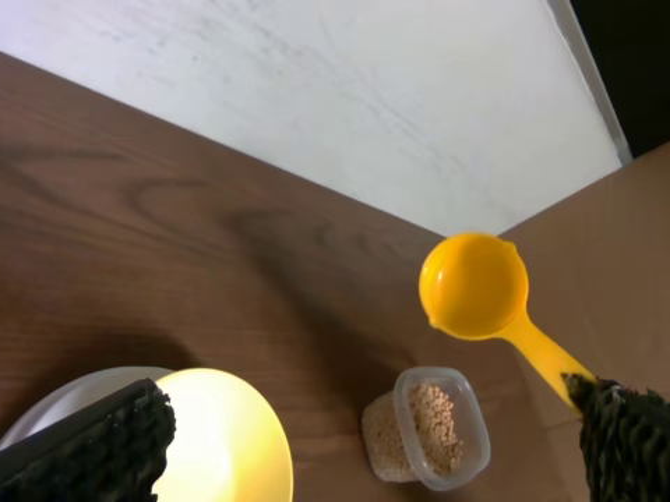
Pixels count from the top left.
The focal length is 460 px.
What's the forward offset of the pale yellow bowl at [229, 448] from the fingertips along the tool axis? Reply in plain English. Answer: In the pointing direction, the distance still to close between the jaws and the pale yellow bowl at [229, 448] is 13.2 cm.
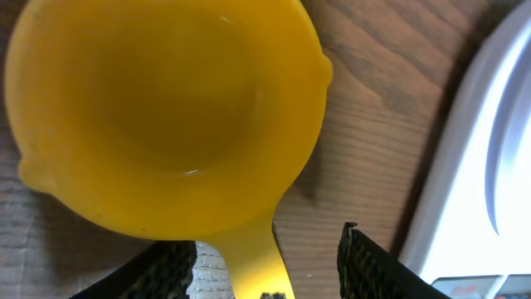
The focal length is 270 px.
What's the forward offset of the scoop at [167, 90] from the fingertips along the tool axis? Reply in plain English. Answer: In the pointing direction, the distance still to close between the jaws and the scoop at [167, 90] is 0.9 cm.
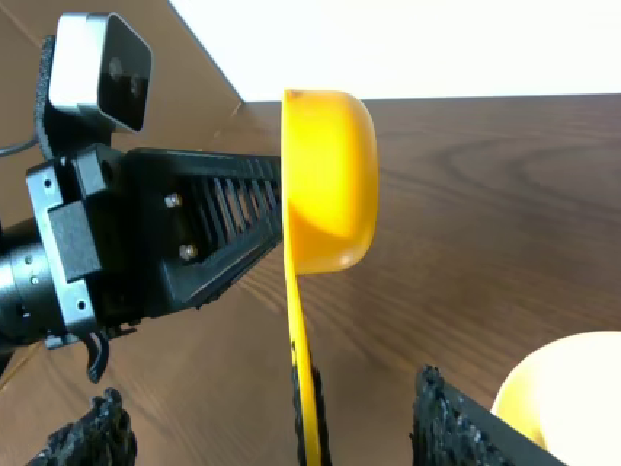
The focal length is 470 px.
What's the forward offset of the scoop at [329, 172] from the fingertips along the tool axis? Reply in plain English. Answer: In the pointing direction, the distance still to close between the jaws and the scoop at [329, 172] is 6.5 cm.
